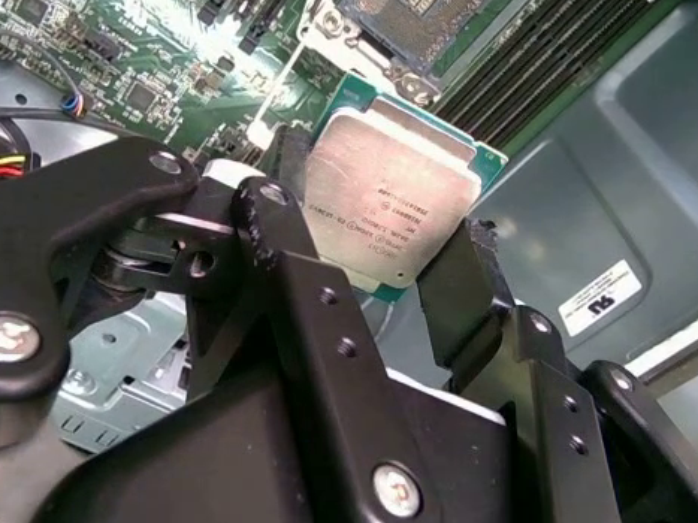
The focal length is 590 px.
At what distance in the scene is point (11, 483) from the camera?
0.058 meters

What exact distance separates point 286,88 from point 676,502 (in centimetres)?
23.2

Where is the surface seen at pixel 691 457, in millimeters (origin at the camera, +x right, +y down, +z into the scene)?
(58, 34, 103)

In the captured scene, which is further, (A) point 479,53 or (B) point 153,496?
(A) point 479,53

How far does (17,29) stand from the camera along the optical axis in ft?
0.846

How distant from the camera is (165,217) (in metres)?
0.101

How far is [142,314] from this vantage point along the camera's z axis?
25.4cm

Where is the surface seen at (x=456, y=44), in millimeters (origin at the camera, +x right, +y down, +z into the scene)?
(48, -98, 262)

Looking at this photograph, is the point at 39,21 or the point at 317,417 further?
the point at 39,21

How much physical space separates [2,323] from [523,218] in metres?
0.240

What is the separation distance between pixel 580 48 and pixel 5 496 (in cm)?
27.5

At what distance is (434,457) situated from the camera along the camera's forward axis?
8.1cm

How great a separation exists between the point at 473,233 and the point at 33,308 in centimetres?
10.6

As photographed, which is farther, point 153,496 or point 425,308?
point 425,308

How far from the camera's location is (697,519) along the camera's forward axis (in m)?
0.093

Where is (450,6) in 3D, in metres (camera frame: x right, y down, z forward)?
(0.044, -0.110, 0.251)

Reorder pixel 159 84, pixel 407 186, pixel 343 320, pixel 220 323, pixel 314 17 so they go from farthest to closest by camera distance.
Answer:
pixel 159 84 > pixel 314 17 > pixel 407 186 > pixel 220 323 > pixel 343 320

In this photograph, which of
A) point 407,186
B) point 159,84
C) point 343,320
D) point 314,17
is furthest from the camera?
point 159,84

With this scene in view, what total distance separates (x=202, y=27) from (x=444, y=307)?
0.606 ft

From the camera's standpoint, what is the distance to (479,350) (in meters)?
0.126

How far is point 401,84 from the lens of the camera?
0.269 metres

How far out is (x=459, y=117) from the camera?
0.285 m

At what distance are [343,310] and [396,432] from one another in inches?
0.86
